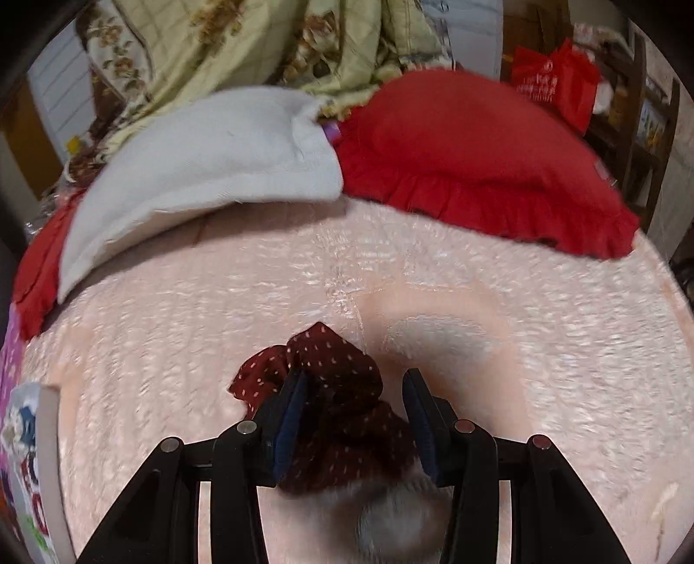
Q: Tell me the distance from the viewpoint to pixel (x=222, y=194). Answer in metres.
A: roughly 0.174 m
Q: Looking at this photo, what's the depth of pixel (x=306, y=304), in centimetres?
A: roughly 18.4 cm
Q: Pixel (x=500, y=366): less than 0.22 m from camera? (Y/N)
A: Y
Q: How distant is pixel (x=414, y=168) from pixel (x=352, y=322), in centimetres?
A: roughly 16.1 cm
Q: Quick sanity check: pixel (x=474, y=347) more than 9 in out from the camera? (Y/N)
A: N
